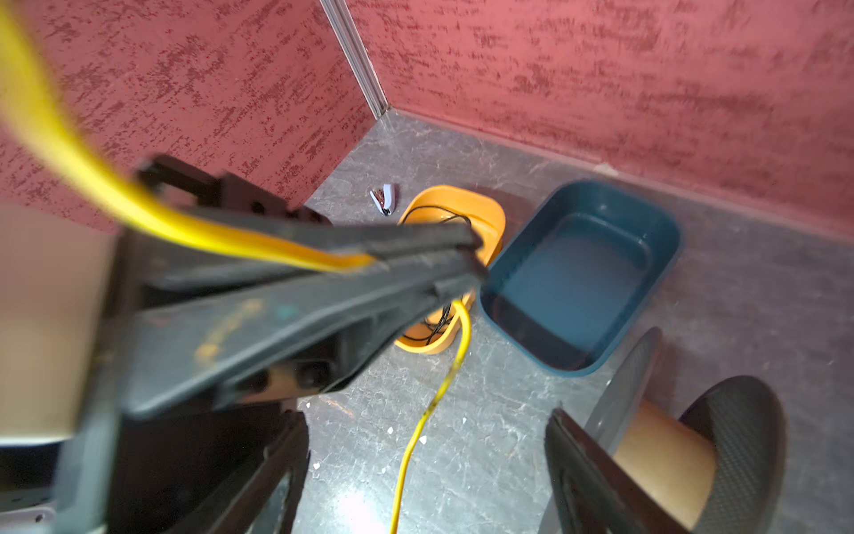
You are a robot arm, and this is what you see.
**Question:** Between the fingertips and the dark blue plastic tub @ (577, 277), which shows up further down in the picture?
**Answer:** In the picture, the fingertips appear further down.

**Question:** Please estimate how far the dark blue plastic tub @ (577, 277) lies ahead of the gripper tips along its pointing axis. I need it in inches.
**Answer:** Looks like 12.1 in.

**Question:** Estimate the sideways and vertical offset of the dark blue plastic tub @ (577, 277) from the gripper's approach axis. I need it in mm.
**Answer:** You'd move 226 mm to the right and 126 mm down.

